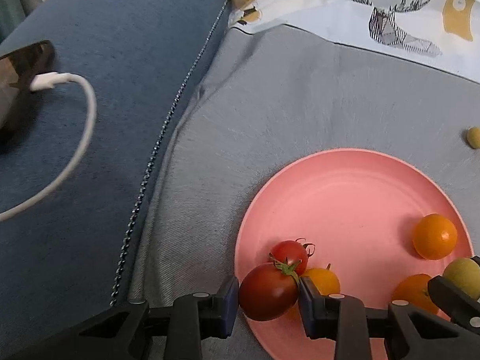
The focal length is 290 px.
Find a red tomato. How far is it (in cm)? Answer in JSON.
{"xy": [289, 251], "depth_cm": 20.3}
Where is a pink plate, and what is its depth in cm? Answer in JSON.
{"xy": [357, 203], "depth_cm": 24.2}
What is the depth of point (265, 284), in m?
0.136
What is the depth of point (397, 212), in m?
0.238
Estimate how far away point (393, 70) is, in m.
0.334
